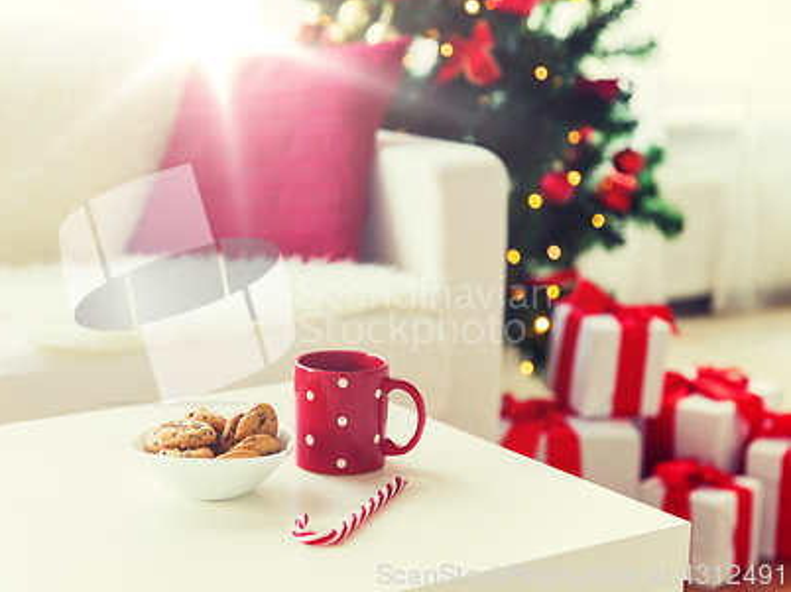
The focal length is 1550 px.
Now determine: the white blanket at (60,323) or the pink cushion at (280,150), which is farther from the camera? The pink cushion
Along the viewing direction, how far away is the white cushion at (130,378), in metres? 2.21 m
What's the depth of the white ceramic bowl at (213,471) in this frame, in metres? 1.59 m
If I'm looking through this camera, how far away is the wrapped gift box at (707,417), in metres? 2.50 m
